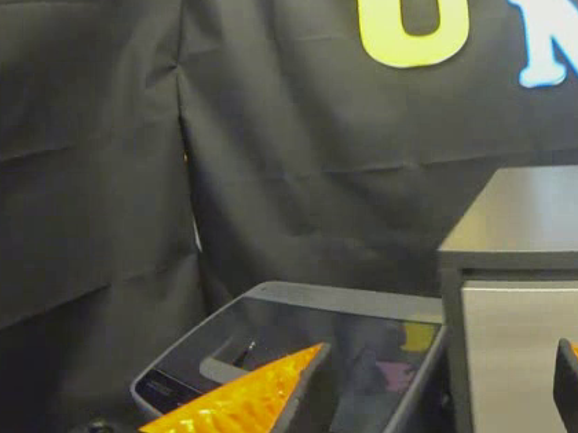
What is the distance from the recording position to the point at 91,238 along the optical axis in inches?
38.85

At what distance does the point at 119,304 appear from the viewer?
1.031 metres

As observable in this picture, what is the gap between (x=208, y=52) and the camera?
1.104 meters

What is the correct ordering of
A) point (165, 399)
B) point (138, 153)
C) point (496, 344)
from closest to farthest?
point (496, 344) < point (165, 399) < point (138, 153)

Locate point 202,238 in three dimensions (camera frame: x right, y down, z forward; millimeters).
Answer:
(-237, 69, 1212)

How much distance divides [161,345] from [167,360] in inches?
19.55

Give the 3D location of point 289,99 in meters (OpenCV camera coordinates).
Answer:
(-0.010, -0.335, 1.122)

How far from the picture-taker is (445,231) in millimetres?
1056

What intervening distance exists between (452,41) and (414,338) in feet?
2.712

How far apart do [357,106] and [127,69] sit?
60.1 centimetres

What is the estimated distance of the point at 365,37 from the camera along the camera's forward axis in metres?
1.047

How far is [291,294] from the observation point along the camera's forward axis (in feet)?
2.405

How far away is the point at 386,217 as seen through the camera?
1.111m

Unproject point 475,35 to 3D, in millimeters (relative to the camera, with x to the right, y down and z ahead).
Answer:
(422, -506, 933)

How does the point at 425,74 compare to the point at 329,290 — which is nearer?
the point at 329,290

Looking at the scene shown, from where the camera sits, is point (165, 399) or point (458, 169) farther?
point (458, 169)

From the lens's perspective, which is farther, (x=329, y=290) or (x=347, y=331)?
(x=329, y=290)

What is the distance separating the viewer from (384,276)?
1.128 meters

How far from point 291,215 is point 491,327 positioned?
88.7 centimetres

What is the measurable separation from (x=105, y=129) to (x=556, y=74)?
107.7 cm

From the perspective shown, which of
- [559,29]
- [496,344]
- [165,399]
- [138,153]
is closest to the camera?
[496,344]

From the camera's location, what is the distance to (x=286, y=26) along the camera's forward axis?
107.0 centimetres

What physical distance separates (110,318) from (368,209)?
722 millimetres
